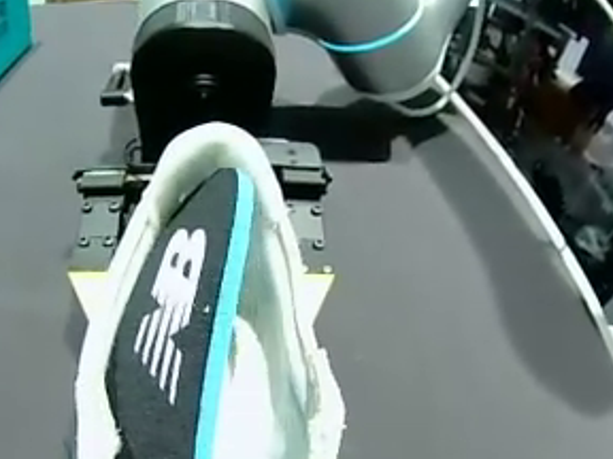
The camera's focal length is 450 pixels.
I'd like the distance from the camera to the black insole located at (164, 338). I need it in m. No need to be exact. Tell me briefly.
Roughly 0.13 metres.
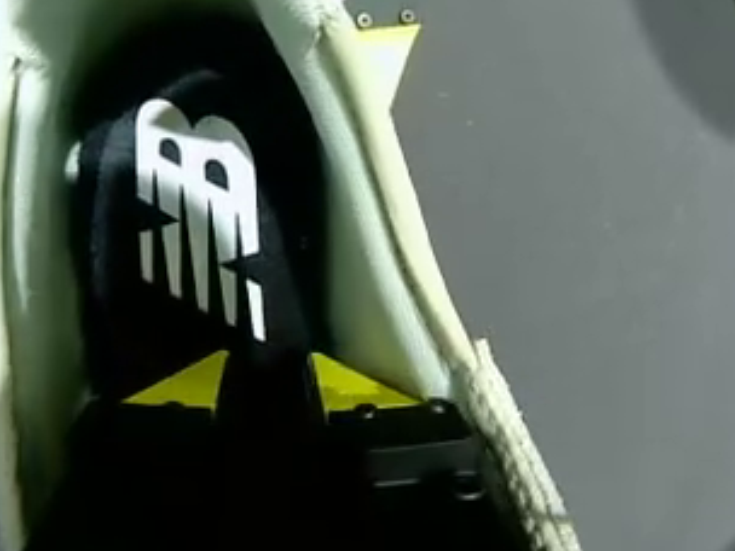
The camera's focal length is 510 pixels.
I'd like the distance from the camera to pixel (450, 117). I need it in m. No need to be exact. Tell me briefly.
Roughly 0.18 metres.
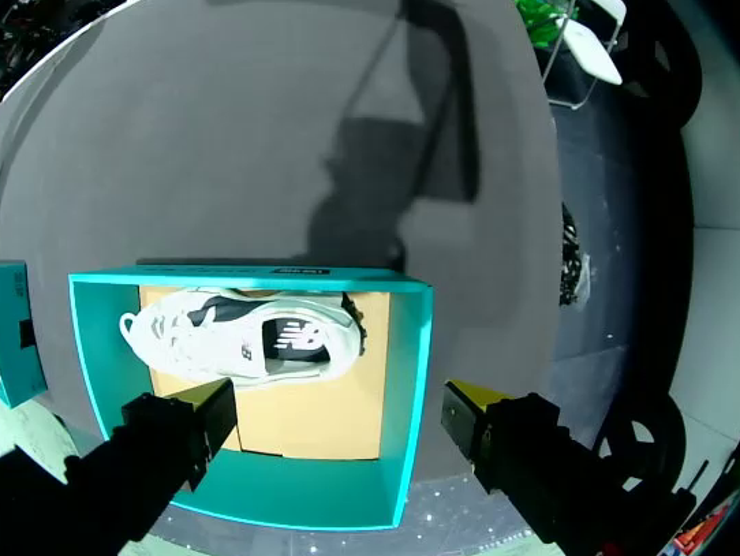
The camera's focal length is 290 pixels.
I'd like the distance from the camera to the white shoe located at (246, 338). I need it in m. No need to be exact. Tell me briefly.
Roughly 0.25 metres.
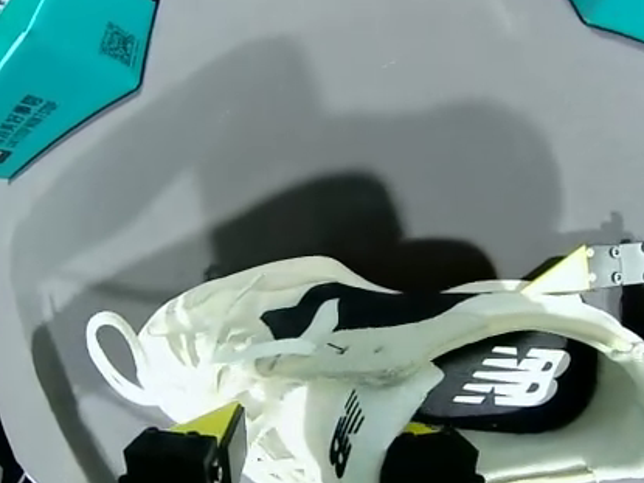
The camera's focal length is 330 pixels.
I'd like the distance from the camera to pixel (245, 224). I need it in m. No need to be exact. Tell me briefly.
Roughly 0.22 metres.
